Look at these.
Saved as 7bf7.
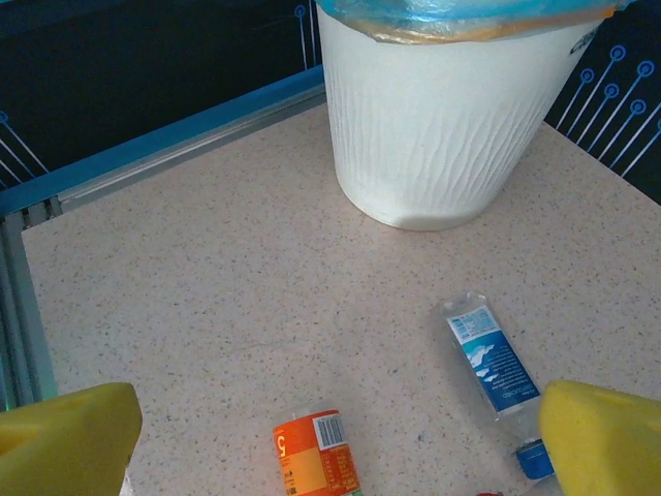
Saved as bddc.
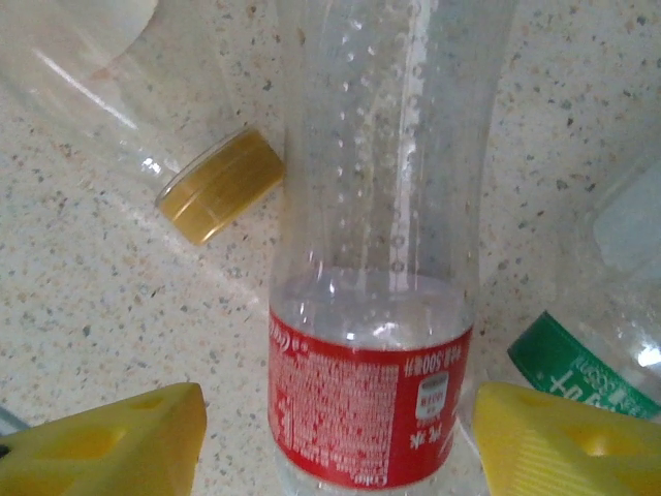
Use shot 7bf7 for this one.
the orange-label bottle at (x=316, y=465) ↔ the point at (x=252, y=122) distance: 19.4 inches
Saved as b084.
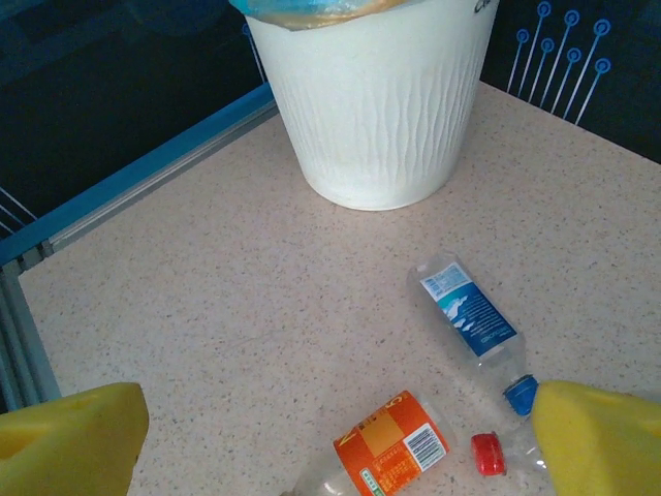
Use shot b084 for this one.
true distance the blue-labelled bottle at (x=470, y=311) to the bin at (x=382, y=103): 8.0 inches
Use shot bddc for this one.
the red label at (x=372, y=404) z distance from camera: 4.0 inches
